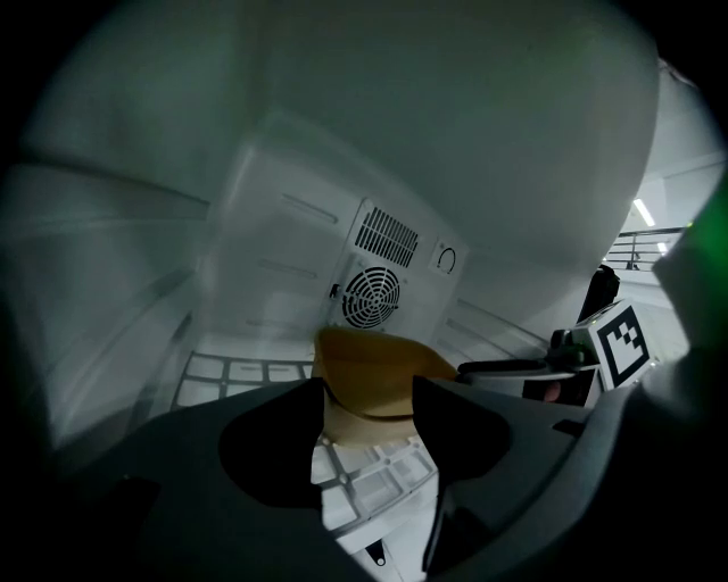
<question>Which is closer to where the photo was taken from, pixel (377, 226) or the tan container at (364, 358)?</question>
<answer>The tan container at (364, 358)</answer>
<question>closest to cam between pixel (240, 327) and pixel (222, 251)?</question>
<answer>Pixel (222, 251)</answer>
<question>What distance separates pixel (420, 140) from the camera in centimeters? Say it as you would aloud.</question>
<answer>Ten centimetres</answer>
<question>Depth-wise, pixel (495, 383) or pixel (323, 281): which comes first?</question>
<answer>Pixel (495, 383)</answer>
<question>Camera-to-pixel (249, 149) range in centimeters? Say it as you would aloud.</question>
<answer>Nine centimetres</answer>
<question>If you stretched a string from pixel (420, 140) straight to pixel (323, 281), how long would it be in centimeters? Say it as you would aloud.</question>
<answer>Fifteen centimetres</answer>
